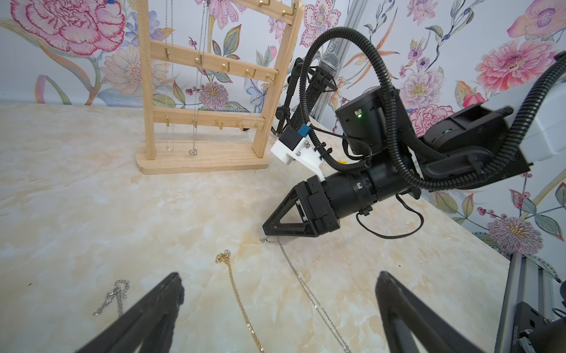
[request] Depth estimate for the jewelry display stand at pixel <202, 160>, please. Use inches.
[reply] 14.9 inches
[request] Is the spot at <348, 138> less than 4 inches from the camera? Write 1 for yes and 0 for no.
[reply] 0
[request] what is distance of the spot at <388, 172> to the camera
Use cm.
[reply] 23.1 centimeters
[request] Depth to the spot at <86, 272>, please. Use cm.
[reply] 20.3 centimeters
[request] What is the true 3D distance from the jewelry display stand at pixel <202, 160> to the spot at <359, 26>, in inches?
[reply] 29.0 inches
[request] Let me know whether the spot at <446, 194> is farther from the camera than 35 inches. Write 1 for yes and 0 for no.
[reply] 0
